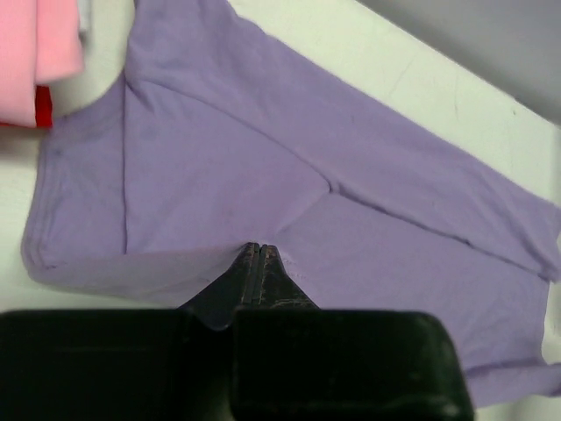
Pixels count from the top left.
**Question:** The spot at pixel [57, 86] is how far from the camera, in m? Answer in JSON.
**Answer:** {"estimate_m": 0.269}

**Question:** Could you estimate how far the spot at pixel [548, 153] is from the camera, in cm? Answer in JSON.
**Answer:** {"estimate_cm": 55.5}

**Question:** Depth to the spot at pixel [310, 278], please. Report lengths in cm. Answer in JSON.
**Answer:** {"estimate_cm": 34.9}

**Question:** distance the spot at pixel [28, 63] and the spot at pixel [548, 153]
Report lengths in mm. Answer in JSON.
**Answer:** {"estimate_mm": 689}

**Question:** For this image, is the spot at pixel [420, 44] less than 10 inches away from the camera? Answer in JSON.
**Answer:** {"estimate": false}

